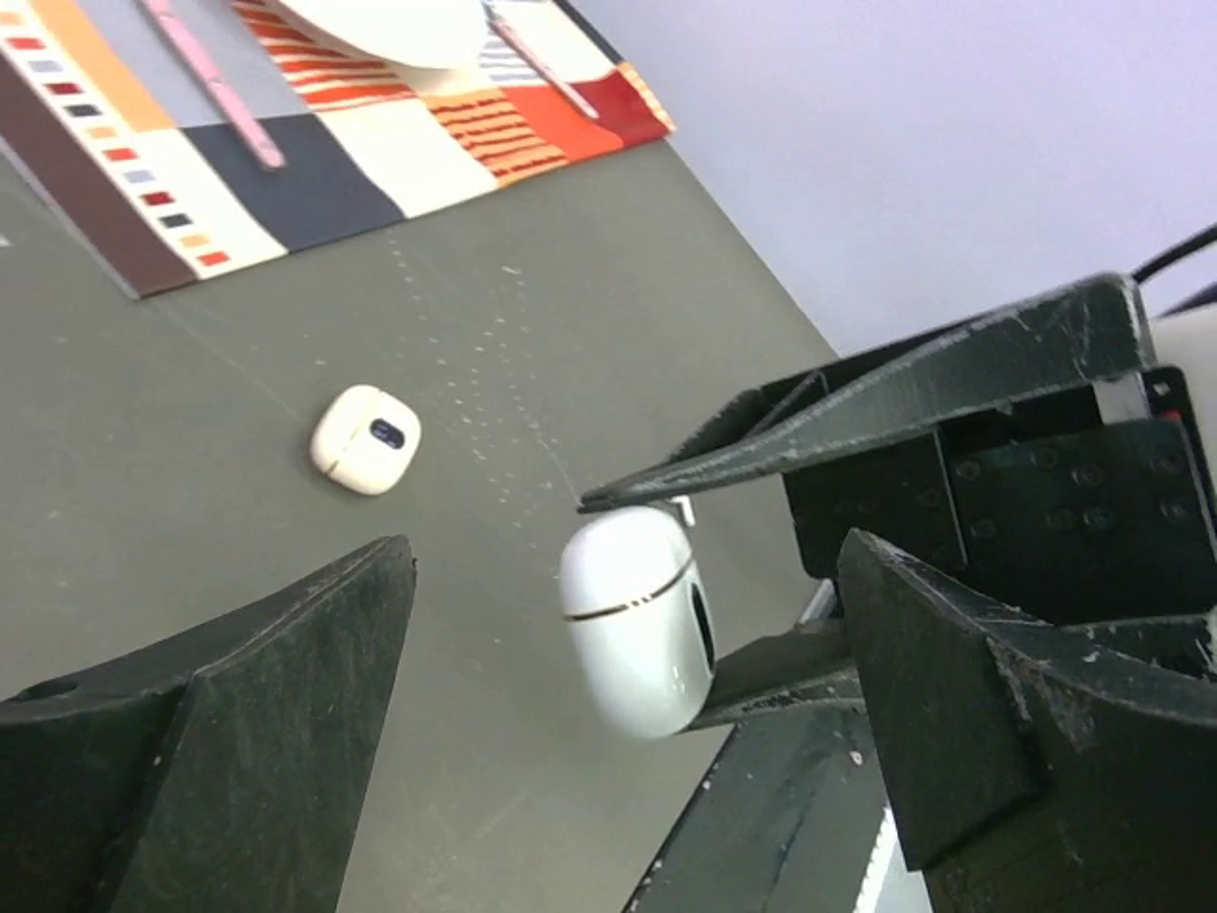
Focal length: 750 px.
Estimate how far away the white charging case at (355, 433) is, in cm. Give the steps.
True size ≈ 4.4 cm
Opposite edges: (324, 415), (407, 465)
Size in the image = sqrt((407 - 324)^2 + (465 - 415)^2) = 97 px
Distance = focal length * true size / size in the image = 750 * 4.4 / 97 = 34.0 cm
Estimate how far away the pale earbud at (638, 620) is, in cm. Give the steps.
True size ≈ 4.4 cm
Opposite edges: (608, 514), (671, 734)
Size in the image = sqrt((671 - 608)^2 + (734 - 514)^2) = 229 px
Distance = focal length * true size / size in the image = 750 * 4.4 / 229 = 14.4 cm
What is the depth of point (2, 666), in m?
0.249
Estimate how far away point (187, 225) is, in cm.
37.0
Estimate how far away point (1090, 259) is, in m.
0.654
